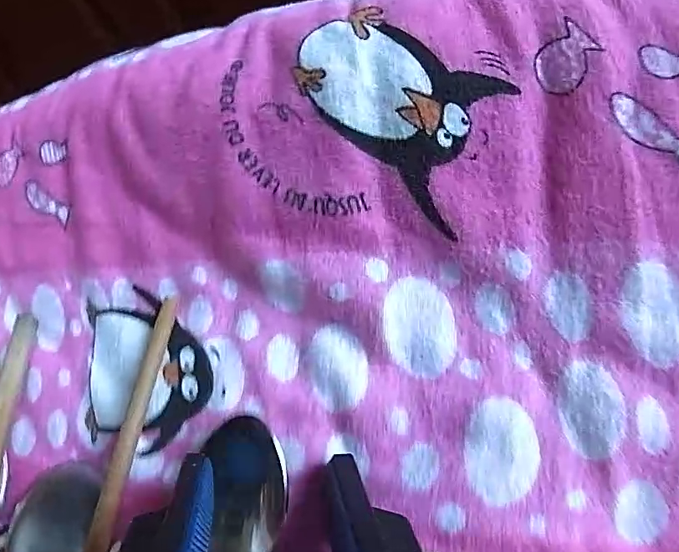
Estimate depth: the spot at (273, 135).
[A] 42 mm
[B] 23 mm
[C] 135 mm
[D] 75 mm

C

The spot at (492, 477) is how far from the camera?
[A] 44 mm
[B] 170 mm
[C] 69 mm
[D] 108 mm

D

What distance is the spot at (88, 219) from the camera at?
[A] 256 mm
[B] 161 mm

B

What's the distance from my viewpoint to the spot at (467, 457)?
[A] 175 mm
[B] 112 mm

B

